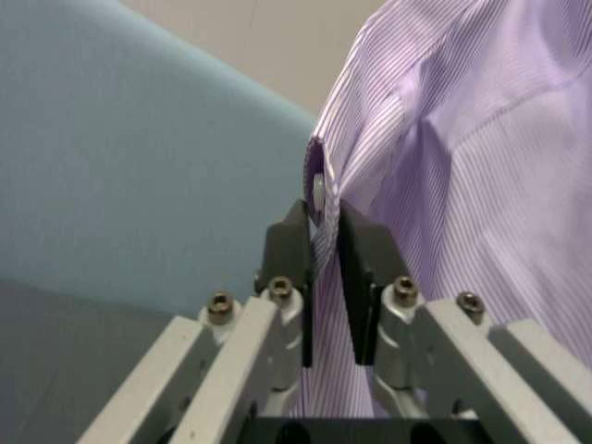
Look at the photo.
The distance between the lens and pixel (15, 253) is 481 millimetres.
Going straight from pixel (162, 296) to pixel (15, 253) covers 230 millimetres.
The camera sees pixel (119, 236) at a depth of 525 millimetres.
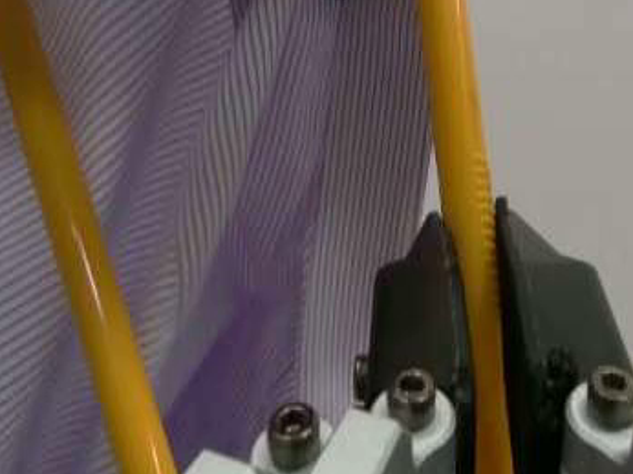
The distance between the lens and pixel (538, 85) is 651 millimetres.
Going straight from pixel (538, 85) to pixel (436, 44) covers 571 millimetres.
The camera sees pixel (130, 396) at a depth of 135 millimetres.
